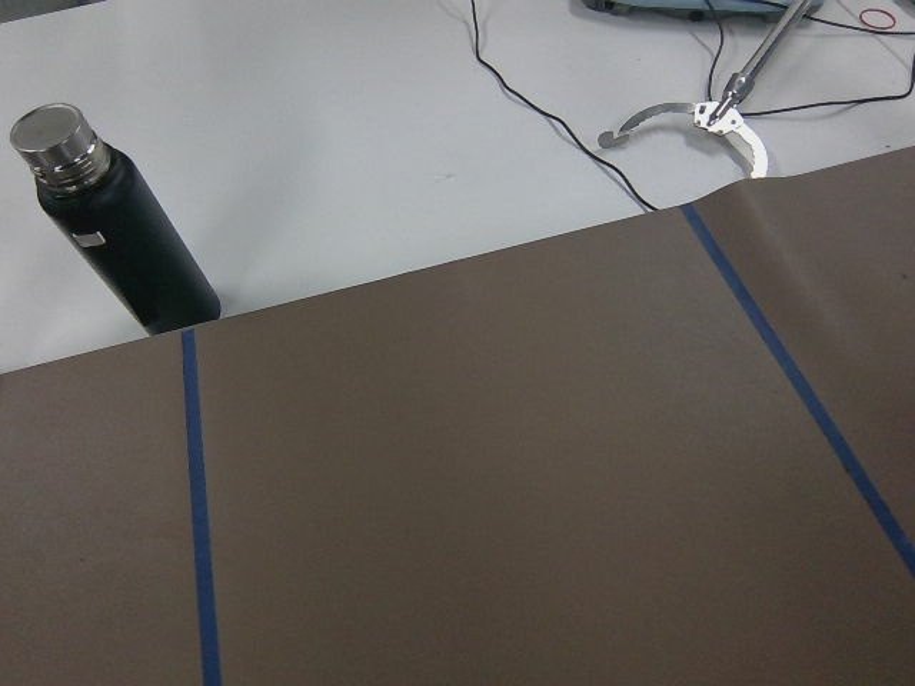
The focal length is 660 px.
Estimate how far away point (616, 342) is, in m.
0.472
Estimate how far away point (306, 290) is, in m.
0.641
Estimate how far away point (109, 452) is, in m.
0.448
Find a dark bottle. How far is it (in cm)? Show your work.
Position in the image: (115, 229)
Edge pixels: (79, 251), (150, 191)
Apparent size = sqrt((150 - 79)**2 + (251 - 191)**2) = 93 px
Actual size ~ 7.0 cm
Distance = focal length * actual size / apparent size = 660 * 7.0 / 93 = 49.7 cm
